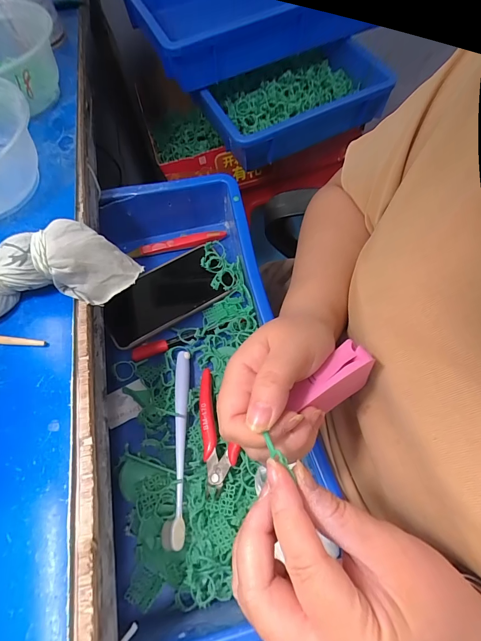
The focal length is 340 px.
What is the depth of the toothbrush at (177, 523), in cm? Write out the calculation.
Edge pixels: (179, 351), (173, 552)
Real span across the line of sight: about 19.7 cm
Span in pixels = sqrt((179 - 173)^2 + (552 - 351)^2) = 201 px
Distance from the camera = focal length * real span / span in pixels = 340 * 19.7 / 201 = 33.3 cm
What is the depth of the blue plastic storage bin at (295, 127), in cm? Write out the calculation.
Edge pixels: (219, 132), (391, 71)
Real span across the line of sight: about 31.2 cm
Span in pixels = sqrt((391 - 219)^2 + (132 - 71)^2) = 182 px
Distance from the camera = focal length * real span / span in pixels = 340 * 31.2 / 182 = 58.3 cm
